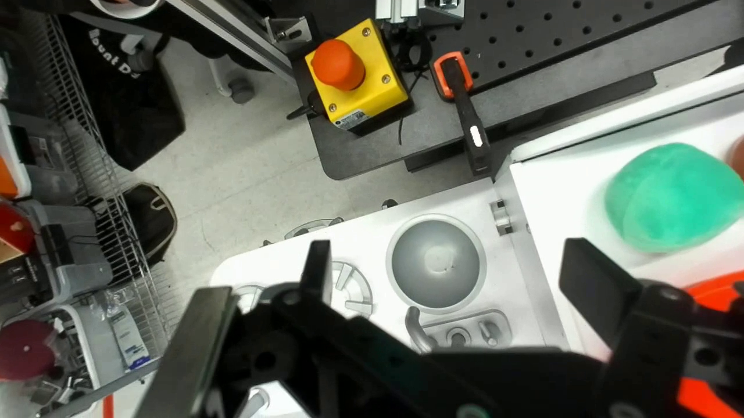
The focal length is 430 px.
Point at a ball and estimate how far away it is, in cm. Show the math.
Location: (673, 197)
Opposite edges: (641, 153), (705, 241)
Span in the image = sqrt((705 - 641)**2 + (241 - 153)**2) = 109 px
Physical span ~ 5.9 cm
Depth = focal length * physical span / span in the image = 430 * 5.9 / 109 = 23.3 cm
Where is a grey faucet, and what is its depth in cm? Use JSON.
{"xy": [416, 331], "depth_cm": 56.2}
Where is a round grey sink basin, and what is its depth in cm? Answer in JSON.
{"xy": [436, 264], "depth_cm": 73.6}
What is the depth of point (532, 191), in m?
0.306
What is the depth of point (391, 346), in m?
0.090
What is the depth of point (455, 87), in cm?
39.5
